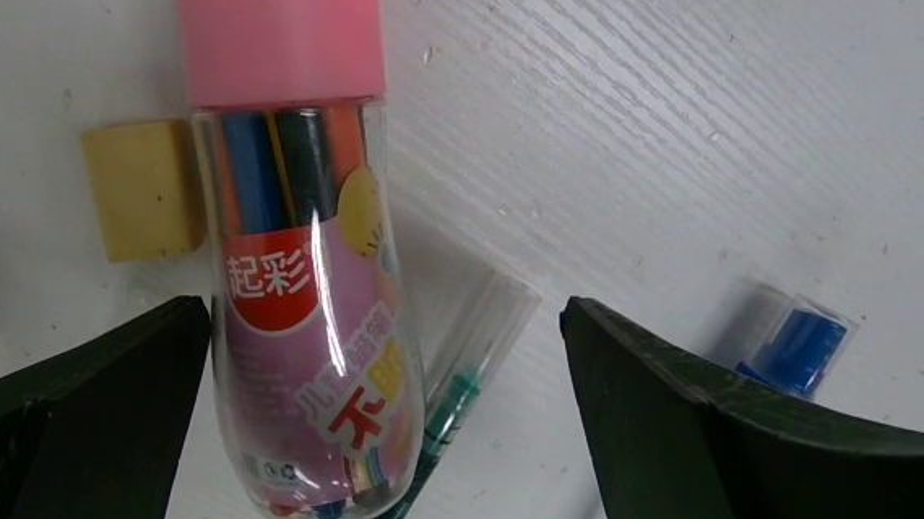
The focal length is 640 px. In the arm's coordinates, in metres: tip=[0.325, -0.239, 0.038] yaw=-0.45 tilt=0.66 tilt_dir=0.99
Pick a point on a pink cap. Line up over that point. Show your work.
Pink cap: at (280, 26)
Where the gripper would land: (383, 307)
Offset right in the picture ≈ -0.018 m
Offset up in the picture ≈ 0.061 m
Picture right, in the arm's axes = (cos(yaw), sin(yaw)) = (cos(-0.45), sin(-0.45)) = (0.900, -0.435)
Picture up, in the arm's axes = (-sin(yaw), cos(yaw)) = (0.435, 0.900)
Move = offset right * picture right + offset up * picture up = -0.018 * (0.900, -0.435) + 0.061 * (0.435, 0.900) = (0.010, 0.063) m
Target = tip + move = (0.325, -0.239) + (0.010, 0.063) = (0.335, -0.176) m
Length of the move = sqrt(0.010^2 + 0.063^2) = 0.064 m
Lined up already (within 0.02 m)? 0.064 >= 0.02, so no
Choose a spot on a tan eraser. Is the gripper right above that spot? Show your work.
Tan eraser: at (145, 188)
Where the gripper would land: (383, 307)
Offset right in the picture ≈ -0.054 m
Offset up in the picture ≈ 0.027 m
Picture right, in the arm's axes = (cos(yaw), sin(yaw)) = (cos(-0.45), sin(-0.45)) = (0.900, -0.435)
Picture up, in the arm's axes = (-sin(yaw), cos(yaw)) = (0.435, 0.900)
Move = offset right * picture right + offset up * picture up = -0.054 * (0.900, -0.435) + 0.027 * (0.435, 0.900) = (-0.037, 0.048) m
Target = tip + move = (0.325, -0.239) + (-0.037, 0.048) = (0.288, -0.191) m
Length of the move = sqrt((-0.037)^2 + 0.048^2) = 0.061 m
Lined up (within 0.02 m)? 0.061 >= 0.02, so no
